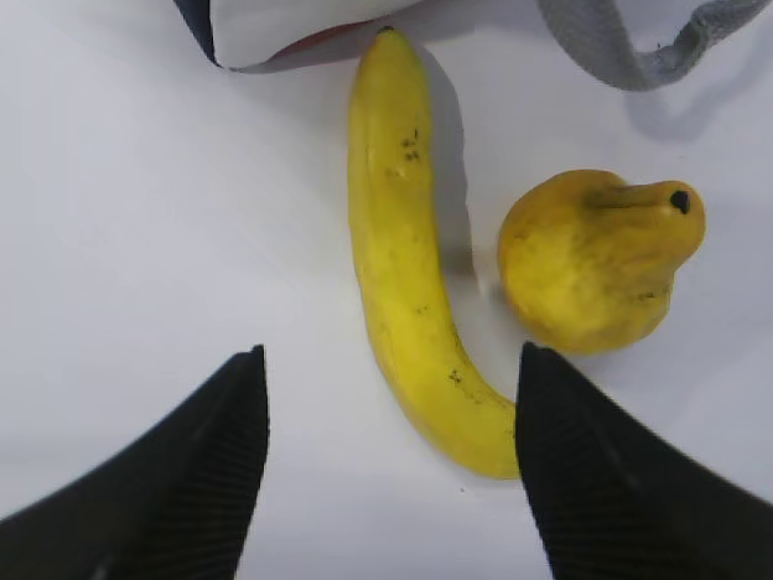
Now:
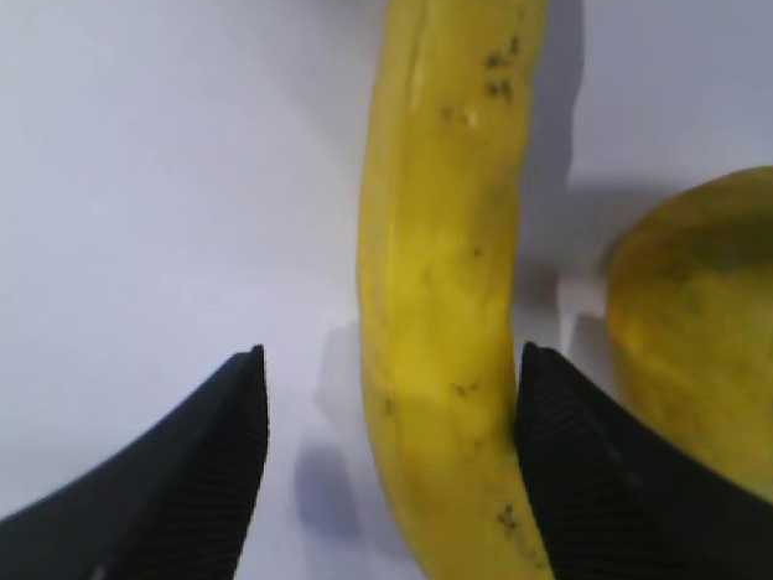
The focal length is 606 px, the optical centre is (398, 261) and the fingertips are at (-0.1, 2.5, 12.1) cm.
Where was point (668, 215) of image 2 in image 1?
[517, 206]
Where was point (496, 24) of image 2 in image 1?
[404, 124]
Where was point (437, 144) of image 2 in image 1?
[386, 188]
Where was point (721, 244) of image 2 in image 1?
[542, 215]
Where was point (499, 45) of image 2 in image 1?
[408, 134]
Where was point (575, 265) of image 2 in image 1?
[481, 248]
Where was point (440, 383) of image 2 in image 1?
[407, 309]
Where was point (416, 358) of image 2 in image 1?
[392, 294]
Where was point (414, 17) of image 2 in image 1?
[362, 128]
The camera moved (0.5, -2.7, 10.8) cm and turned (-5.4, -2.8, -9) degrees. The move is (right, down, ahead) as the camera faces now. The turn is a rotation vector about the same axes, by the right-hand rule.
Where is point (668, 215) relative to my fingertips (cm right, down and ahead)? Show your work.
Match in image 1: (517, 206)
Lens distortion: small
Without the rotation = (517, 206) rotated by (5.4, 2.8, 9) degrees = (561, 169)
Shift in x = 561 - 668 = -107 px
Pixels from centre = 561 - 398 = 163 px
Depth = (focal length * move right - pixels from centre * move ahead) / shift = (606 * 0.5 - 163 * 10.8) / (-107) = (303 - 1760.4) / (-107) = -1457.4 / (-107) = 13.6 cm
Right of the camera = (x - centre x) * depth / focal length = (668 - 398) * 13.6 / 606 = 6.1 cm
Down from the camera = (y - centre y) * depth / focal length = (215 - 261) * 13.6 / 606 = -1.0 cm
From the fingertips = (right, down, depth) - fingertips = (6.1, -1.0, 13.6) - (-0.1, 2.5, 12.1) = (6.2, -3.5, 1.5) cm
Between the fingers? no
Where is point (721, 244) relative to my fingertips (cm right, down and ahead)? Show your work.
Match in image 1: (542, 215)
Lens distortion: small
Without the rotation = (542, 215) rotated by (5.4, 2.8, 9) degrees = (585, 182)
Shift in x = 585 - 721 = -136 px
Pixels from centre = 585 - 398 = 187 px
Depth = (focal length * move right - pixels from centre * move ahead) / shift = (606 * 0.5 - 187 * 10.8) / (-136) = (303 - 2019.6) / (-136) = -1716.6 / (-136) = 12.6 cm
Right of the camera = (x - centre x) * depth / focal length = (721 - 398) * 12.6 / 606 = 6.7 cm
Down from the camera = (y - centre y) * depth / focal length = (244 - 261) * 12.6 / 606 = -0.4 cm
From the fingertips = (right, down, depth) - fingertips = (6.7, -0.4, 12.6) - (-0.1, 2.5, 12.1) = (6.8, -2.9, 0.5) cm
Between the fingers? no
